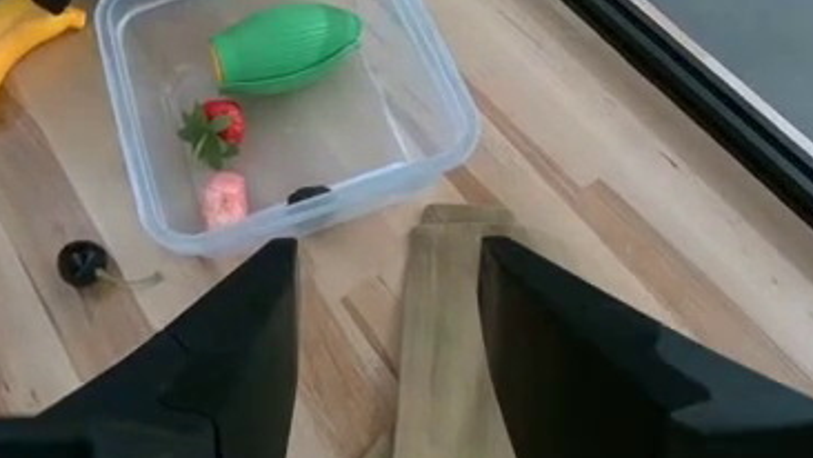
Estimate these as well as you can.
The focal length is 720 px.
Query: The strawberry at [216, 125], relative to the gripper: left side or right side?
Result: left
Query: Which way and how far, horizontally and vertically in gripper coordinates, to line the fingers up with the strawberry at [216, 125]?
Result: left by 7.3 cm, down by 7.4 cm
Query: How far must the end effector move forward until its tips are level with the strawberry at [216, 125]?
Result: 27.7 cm
